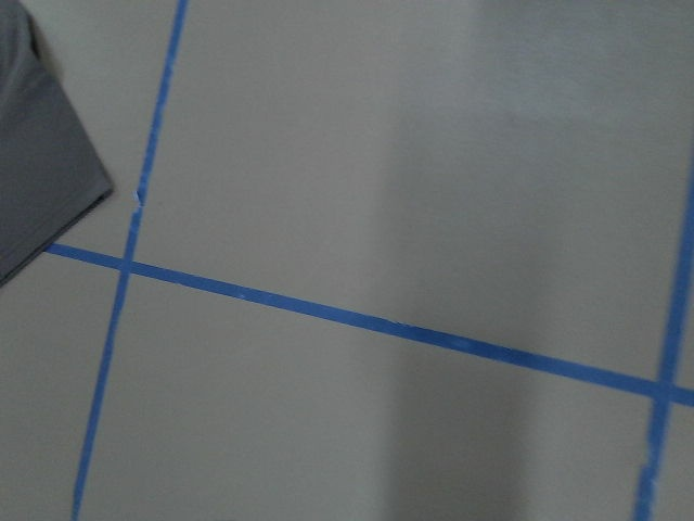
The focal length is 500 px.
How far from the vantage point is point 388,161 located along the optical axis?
36.3 centimetres

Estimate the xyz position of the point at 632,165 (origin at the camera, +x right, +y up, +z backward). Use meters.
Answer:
(0.180, 0.059, -0.317)

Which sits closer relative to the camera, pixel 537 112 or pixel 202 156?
pixel 537 112

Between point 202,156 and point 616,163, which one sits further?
point 202,156

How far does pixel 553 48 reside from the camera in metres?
0.336

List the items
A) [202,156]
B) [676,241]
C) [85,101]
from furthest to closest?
[85,101] > [202,156] > [676,241]

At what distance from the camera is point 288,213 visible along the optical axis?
1.255 ft

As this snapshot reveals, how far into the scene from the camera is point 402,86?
364mm

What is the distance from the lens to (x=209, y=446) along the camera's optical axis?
389mm

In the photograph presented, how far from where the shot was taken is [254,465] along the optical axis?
378 millimetres

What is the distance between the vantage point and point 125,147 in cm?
43.2

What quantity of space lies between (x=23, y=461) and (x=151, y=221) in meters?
0.241

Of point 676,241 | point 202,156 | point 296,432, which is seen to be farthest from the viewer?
point 202,156

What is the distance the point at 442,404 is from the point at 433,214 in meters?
0.130

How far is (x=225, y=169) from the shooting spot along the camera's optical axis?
0.401 m

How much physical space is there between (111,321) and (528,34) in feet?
1.283

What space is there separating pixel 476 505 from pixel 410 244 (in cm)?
17.9

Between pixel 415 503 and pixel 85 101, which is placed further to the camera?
pixel 85 101

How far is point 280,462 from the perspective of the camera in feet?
1.220

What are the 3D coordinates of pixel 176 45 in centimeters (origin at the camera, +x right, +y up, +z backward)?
(-14.6, 18.1, -42.5)

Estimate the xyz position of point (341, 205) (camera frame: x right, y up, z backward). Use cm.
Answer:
(-0.5, 3.9, -37.1)

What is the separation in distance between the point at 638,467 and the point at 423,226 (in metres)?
0.200

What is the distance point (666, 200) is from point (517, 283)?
0.336 ft
